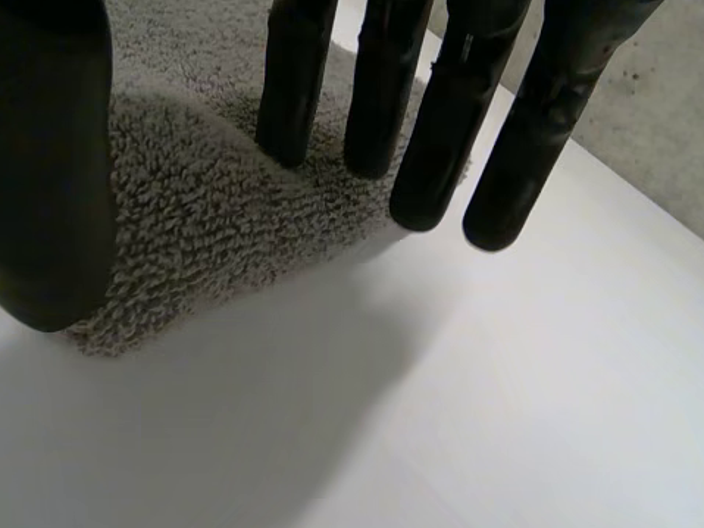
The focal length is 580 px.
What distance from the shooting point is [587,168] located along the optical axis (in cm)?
57.0

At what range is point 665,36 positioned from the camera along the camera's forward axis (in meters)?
0.562

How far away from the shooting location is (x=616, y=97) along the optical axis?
1.948 feet

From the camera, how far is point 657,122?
585mm

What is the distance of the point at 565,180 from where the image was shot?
19.86 inches

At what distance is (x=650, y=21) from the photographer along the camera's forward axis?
56.5 centimetres

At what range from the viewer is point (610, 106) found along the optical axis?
0.598 meters

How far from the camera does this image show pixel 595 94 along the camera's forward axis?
60.1 centimetres
